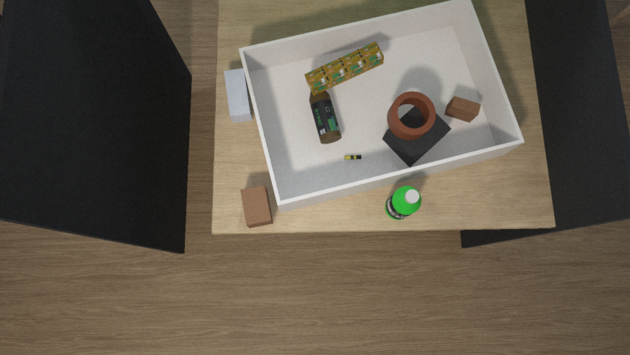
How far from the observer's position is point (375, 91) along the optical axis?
1196mm

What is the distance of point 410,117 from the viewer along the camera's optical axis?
1.108m

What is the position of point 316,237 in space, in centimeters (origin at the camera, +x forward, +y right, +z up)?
(180.2, 0.4, -24.3)

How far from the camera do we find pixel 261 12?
1.243 metres

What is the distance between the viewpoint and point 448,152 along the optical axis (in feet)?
3.817

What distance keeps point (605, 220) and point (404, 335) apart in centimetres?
98.0

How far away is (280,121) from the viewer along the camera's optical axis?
1.171m

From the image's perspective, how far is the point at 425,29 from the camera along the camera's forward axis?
4.019 feet

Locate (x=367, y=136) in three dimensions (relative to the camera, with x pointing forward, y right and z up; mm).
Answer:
(1167, 137, 106)

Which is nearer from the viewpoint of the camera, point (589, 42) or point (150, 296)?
point (589, 42)

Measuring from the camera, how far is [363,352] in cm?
171.0

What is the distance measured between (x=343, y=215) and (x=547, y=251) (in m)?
1.131

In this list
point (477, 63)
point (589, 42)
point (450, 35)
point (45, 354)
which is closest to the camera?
point (589, 42)

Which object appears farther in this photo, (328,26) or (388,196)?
(328,26)

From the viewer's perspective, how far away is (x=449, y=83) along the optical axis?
1.206 metres

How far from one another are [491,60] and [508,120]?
0.510 ft

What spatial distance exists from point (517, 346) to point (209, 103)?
159.1 centimetres
